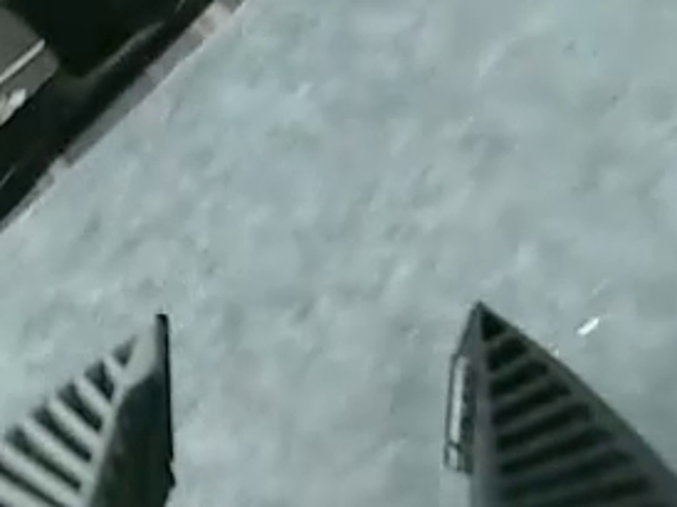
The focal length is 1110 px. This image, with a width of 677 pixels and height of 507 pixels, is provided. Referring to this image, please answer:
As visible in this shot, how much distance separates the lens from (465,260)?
23.2 cm

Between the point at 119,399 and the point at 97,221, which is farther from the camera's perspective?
the point at 97,221

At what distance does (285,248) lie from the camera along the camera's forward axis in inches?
9.57

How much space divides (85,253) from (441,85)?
0.090m

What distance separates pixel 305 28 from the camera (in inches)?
10.16

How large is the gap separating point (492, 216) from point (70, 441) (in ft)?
0.475

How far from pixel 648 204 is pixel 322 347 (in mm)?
72

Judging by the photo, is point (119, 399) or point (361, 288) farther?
point (361, 288)

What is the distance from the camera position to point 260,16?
0.863 feet

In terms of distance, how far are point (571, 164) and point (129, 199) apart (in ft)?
0.328

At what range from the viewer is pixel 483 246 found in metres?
0.232

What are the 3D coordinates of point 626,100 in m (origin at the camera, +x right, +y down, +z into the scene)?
(0.060, -0.032, 0.234)

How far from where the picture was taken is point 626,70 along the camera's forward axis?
0.772 ft

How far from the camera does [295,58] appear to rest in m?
0.256

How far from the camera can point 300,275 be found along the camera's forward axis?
0.240 metres

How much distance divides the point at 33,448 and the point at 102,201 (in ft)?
0.538

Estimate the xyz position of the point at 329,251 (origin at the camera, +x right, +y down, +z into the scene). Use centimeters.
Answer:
(-0.2, -0.1, 24.0)

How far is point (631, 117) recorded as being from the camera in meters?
0.233

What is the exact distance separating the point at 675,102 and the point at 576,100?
0.020 metres

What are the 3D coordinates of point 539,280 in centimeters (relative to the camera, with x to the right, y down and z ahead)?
(4.0, 0.5, 22.7)

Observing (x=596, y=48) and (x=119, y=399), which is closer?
(x=119, y=399)
